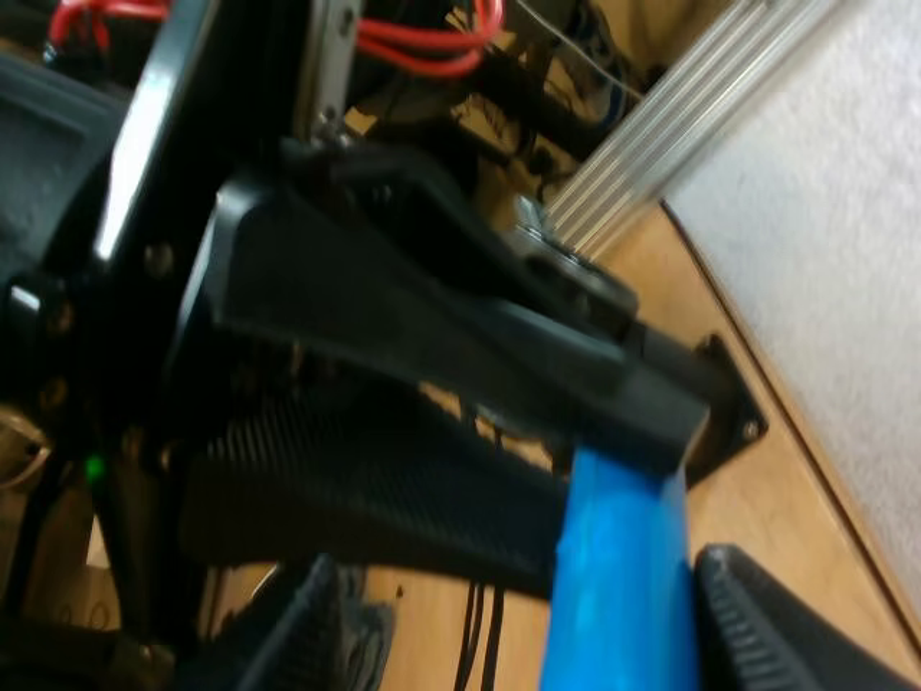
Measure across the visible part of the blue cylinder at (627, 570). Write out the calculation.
Physical size: about 1.7 cm
Opposite edges: (557, 570), (688, 570)
Size in pixels = 688 - 557 = 131 px
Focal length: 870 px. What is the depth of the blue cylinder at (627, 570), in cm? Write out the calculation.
Distance = focal length * physical size / size in pixels = 870 * 1.7 / 131 = 11.3 cm
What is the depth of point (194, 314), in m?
0.15
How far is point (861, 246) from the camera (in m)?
0.47
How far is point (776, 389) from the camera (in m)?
0.49
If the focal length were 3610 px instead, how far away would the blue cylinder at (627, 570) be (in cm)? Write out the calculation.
Distance = focal length * physical size / size in pixels = 3610 * 1.7 / 131 = 46.8 cm
